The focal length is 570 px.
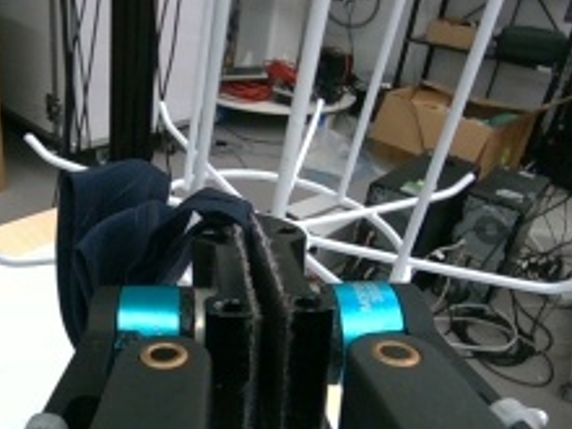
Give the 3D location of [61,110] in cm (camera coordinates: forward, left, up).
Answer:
(206.2, 85.5, 39.9)

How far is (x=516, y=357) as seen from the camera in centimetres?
160.3

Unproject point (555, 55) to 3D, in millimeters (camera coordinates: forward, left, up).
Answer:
(2639, -1105, 661)

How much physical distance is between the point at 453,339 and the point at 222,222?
1605 mm

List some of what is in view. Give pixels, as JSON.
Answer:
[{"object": "cloth", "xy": [133, 237]}, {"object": "white hooks", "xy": [362, 245]}]

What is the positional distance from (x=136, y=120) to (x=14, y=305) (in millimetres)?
920

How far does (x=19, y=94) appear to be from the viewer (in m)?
2.195

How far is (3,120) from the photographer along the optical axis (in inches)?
91.96

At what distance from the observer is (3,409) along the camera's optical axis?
354 mm

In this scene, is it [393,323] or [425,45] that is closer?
[393,323]

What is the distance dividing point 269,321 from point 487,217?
164.1cm

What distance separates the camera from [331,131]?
113.68 inches

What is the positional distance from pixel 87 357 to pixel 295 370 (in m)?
0.030

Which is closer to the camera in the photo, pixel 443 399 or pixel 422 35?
pixel 443 399

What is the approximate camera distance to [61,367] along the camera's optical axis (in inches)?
15.70

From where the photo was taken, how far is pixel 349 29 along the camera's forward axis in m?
3.408

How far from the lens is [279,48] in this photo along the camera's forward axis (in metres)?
3.034
